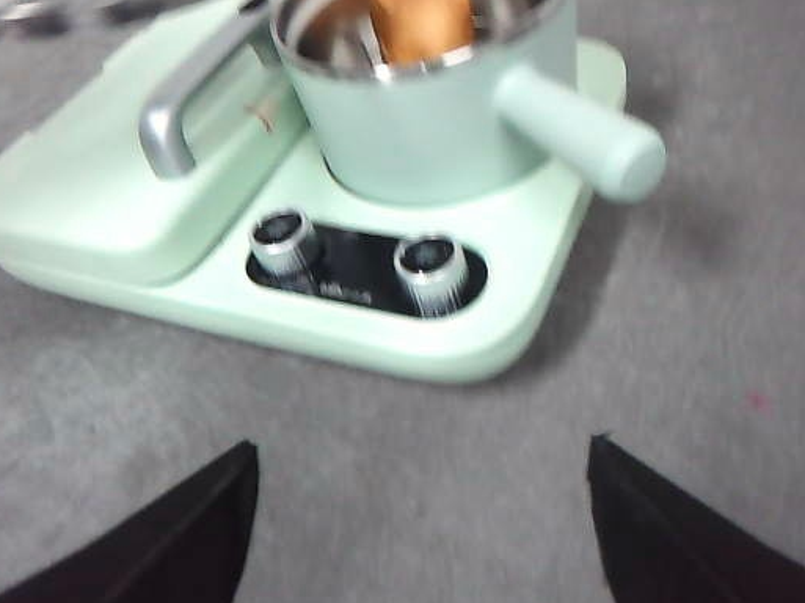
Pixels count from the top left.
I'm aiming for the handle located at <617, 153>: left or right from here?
The answer is right.
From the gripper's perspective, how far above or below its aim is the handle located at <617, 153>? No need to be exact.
Roughly 2cm up.
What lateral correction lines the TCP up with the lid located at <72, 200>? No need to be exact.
19cm to the left, approximately.
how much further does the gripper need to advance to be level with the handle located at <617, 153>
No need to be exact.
18cm in the pointing direction.
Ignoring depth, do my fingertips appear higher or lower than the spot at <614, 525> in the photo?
In the photo, the fingertips appear higher than the spot at <614, 525>.
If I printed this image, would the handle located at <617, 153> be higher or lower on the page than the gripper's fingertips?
In the image, the handle located at <617, 153> appears higher than the gripper's fingertips.
